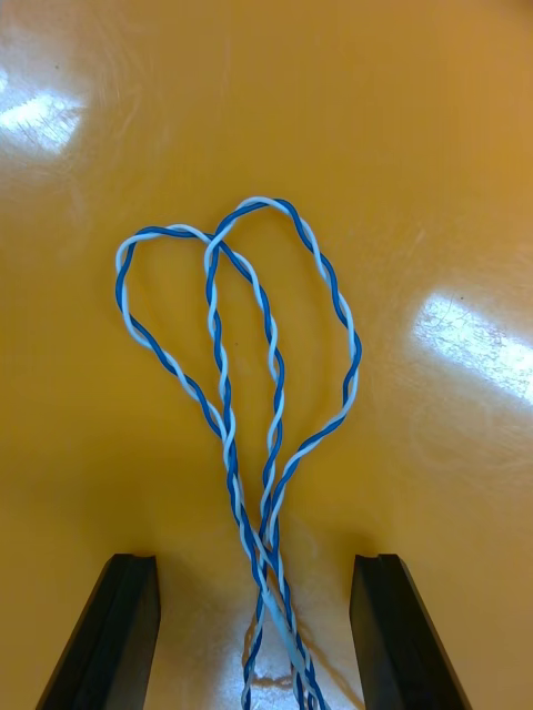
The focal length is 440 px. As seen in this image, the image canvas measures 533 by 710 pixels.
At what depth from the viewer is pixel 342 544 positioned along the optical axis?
0.338 ft

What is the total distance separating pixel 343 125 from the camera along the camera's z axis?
8.9 centimetres

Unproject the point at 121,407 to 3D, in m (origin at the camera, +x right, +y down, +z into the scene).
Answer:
(-0.030, 0.012, 0.096)

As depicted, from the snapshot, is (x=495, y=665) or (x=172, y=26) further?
(x=495, y=665)

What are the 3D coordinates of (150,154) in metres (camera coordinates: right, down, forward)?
(-0.022, -0.040, 0.088)

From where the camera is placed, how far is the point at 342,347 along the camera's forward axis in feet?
0.315

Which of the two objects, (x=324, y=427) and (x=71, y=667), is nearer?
(x=71, y=667)

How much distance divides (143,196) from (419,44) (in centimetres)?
6.3

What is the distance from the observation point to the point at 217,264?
0.091m

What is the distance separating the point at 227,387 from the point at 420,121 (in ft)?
0.224

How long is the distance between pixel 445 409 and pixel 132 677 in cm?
8.4

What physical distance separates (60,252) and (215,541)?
0.073m

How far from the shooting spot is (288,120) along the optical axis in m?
0.088

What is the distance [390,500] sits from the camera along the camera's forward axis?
102 millimetres

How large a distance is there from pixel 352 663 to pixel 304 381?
0.074m

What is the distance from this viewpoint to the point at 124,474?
9.8 centimetres

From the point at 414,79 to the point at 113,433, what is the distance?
0.320ft

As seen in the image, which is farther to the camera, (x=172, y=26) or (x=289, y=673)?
(x=289, y=673)

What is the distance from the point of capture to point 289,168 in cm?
9.0

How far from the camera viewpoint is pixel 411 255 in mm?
93

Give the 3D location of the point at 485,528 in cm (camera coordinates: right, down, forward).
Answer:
(5.5, 4.2, 10.4)
